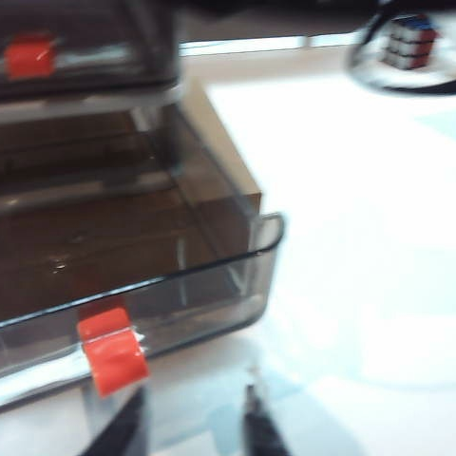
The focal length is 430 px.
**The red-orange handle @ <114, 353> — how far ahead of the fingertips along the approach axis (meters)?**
0.03

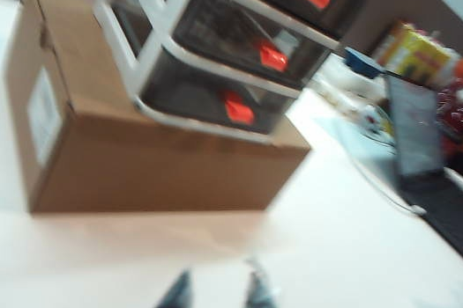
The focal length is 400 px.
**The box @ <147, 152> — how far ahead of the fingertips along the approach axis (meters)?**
0.18

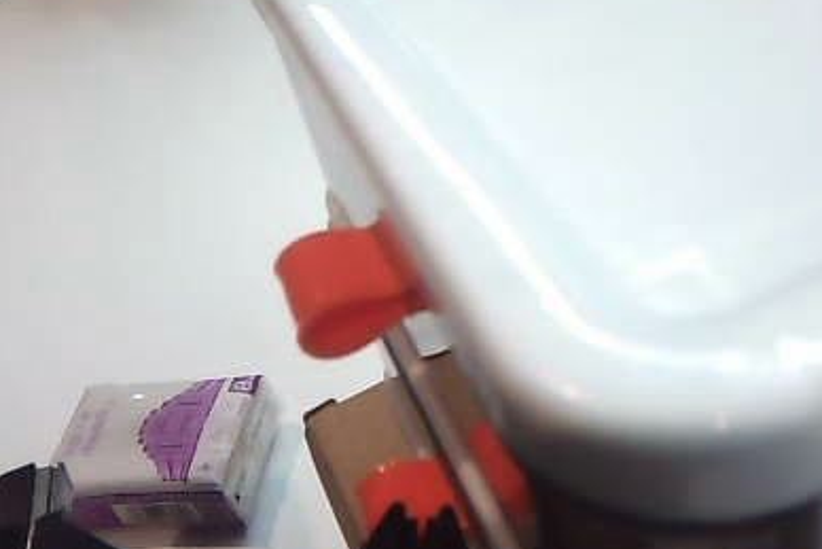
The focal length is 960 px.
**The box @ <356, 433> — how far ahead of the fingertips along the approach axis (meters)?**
0.13

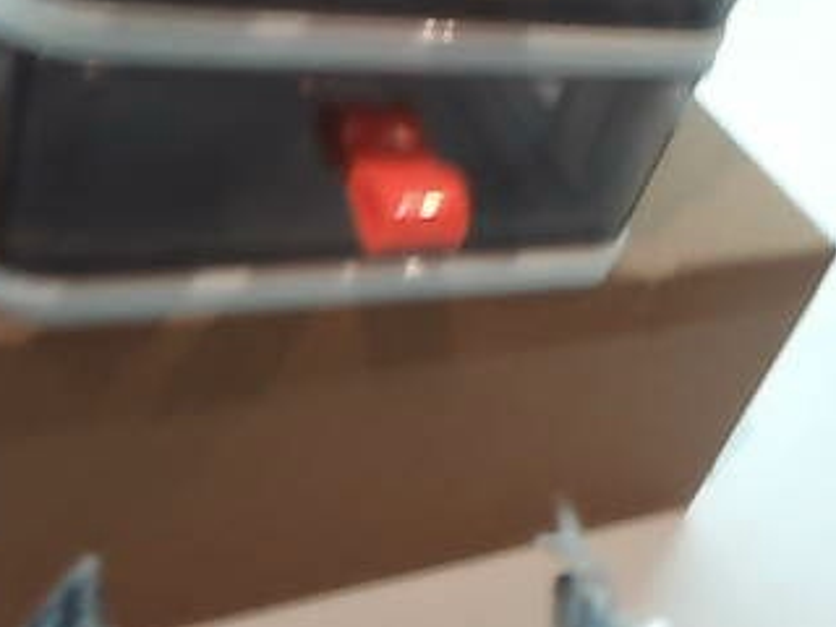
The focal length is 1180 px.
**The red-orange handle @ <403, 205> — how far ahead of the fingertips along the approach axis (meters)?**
0.10

